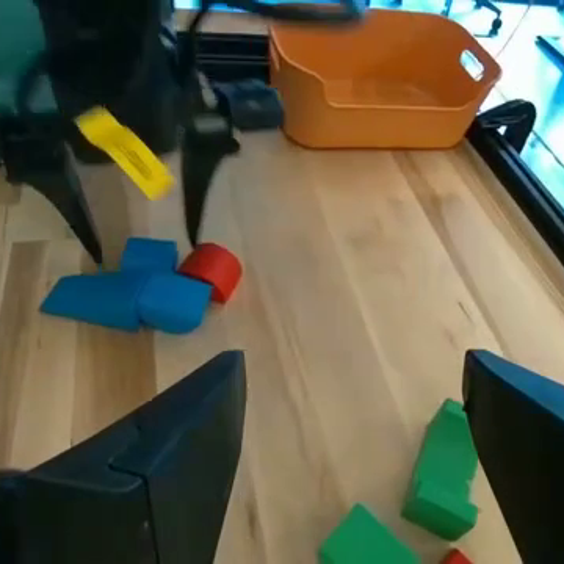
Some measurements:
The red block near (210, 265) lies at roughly 0.322 meters from the camera.
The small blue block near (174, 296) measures 0.039 meters across.
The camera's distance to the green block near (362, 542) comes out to 0.226 meters.
